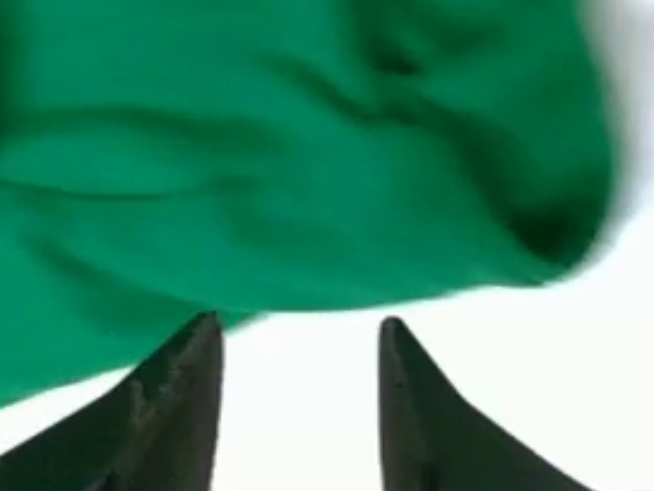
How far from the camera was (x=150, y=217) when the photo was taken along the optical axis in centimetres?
24.3

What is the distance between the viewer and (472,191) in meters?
0.200

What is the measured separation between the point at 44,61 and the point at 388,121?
0.094 m

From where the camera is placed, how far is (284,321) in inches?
9.57

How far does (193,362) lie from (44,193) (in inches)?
5.90

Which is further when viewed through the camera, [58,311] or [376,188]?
[58,311]

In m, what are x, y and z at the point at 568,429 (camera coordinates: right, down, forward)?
(0.056, 0.042, 0.218)

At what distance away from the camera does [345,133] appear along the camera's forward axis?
20.7 centimetres

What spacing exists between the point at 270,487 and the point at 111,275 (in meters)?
0.076

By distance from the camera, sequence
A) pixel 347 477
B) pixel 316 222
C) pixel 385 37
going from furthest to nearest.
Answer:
pixel 347 477 > pixel 316 222 > pixel 385 37

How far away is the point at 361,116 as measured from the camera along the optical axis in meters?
0.204

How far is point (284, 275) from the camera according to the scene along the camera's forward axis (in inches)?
9.17

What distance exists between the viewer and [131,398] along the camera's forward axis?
11.0 centimetres

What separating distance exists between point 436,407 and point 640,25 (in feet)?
0.320

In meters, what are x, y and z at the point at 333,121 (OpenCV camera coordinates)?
(0.001, -0.027, 0.207)

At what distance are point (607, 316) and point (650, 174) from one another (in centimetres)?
3.4

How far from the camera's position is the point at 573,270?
19.9 centimetres

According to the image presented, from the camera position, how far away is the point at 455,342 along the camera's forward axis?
0.727 ft

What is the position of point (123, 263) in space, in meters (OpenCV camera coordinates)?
(-0.054, 0.005, 0.254)

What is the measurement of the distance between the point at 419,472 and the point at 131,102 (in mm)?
163

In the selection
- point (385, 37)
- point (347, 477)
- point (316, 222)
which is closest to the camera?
point (385, 37)

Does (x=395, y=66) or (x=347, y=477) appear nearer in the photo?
(x=395, y=66)

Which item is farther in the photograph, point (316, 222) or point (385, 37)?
point (316, 222)
